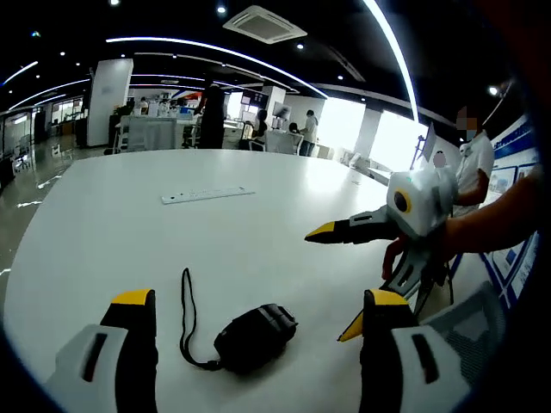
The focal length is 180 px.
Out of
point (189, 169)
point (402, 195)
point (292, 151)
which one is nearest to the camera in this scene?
point (402, 195)

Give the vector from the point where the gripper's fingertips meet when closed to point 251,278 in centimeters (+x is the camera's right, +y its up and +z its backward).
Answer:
(-2.9, -5.3, -16.8)

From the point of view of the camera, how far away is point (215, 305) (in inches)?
8.69

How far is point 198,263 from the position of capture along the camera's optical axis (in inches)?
11.05

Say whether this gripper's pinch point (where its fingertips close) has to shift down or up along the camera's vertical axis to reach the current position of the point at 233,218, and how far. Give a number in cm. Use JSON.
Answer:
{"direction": "up", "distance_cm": 4.0}

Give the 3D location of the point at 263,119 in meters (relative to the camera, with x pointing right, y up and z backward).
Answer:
(-0.058, 1.668, -3.023)

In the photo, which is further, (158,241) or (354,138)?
(354,138)

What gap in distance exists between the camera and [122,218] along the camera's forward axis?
31.2 centimetres

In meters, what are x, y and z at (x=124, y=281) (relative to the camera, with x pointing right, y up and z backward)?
(-0.216, -0.108, -0.196)

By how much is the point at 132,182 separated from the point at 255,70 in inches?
236.68

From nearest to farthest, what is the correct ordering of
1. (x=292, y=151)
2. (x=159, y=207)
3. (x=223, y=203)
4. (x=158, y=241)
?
1. (x=158, y=241)
2. (x=159, y=207)
3. (x=223, y=203)
4. (x=292, y=151)

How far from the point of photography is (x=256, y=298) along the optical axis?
0.822 ft

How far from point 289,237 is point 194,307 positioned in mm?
265

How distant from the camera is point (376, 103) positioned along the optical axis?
400.8 centimetres

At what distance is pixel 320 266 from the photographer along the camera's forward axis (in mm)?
346

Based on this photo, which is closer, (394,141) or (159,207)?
(159,207)

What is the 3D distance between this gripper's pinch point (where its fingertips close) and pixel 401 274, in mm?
137

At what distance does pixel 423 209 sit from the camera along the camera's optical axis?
121 millimetres

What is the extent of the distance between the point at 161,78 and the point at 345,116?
21.209ft

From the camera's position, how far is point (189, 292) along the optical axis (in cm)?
22.6

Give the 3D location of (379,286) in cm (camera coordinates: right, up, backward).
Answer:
(24.6, -16.6, -31.8)

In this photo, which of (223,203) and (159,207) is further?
(223,203)

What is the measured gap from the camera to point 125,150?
2.096m

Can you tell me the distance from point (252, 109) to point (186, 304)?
3981mm

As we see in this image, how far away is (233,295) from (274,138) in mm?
1532

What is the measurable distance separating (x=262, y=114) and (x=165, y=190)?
9.977 ft

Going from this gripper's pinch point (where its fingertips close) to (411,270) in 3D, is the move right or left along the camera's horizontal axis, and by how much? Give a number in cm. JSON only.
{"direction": "right", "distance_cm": 14.1}
